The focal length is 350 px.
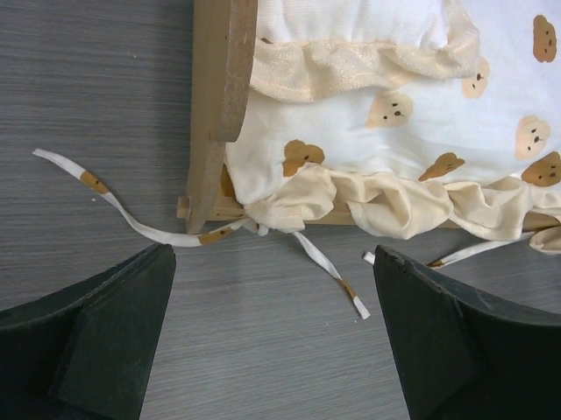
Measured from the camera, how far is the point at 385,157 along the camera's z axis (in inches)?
10.62

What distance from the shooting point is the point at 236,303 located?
1.123ft

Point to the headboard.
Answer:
(230, 79)

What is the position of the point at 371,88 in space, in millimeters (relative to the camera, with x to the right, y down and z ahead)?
(61, -84, 232)

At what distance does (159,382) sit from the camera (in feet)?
1.006

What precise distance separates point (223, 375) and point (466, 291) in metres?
0.288

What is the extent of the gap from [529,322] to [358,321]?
332 millimetres

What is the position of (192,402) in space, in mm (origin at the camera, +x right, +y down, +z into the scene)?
(-81, 175, 312)

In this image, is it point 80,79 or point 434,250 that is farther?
point 434,250

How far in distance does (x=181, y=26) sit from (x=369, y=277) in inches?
14.07

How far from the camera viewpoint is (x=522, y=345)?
2.38 inches

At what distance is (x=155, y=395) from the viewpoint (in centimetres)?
30.4

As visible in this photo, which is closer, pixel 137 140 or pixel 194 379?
pixel 194 379

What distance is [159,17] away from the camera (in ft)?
1.251

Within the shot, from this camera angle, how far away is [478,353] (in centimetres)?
7.4

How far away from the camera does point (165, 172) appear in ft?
1.140

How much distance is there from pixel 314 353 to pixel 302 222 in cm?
16.5
